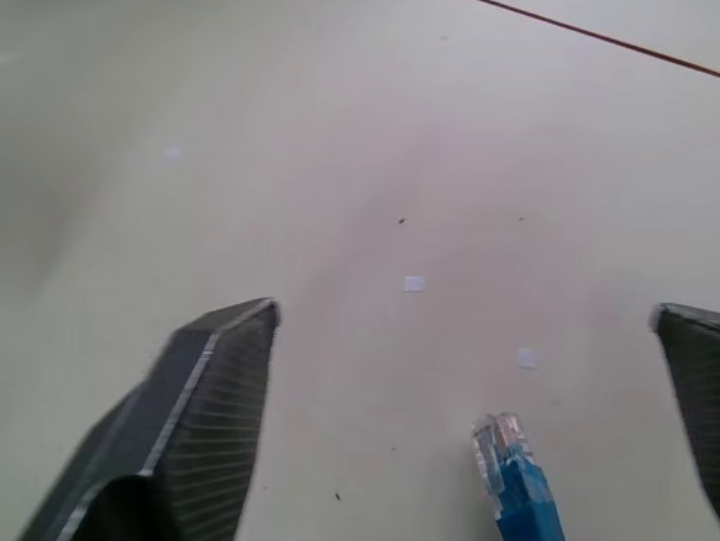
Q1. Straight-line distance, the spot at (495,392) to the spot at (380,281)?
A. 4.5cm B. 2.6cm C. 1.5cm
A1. A. 4.5cm

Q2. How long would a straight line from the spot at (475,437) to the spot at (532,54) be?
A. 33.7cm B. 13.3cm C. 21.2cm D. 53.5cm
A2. B. 13.3cm

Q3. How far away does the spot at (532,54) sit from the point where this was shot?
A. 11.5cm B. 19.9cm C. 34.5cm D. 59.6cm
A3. B. 19.9cm

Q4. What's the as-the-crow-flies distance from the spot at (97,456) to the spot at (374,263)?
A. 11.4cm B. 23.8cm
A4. A. 11.4cm

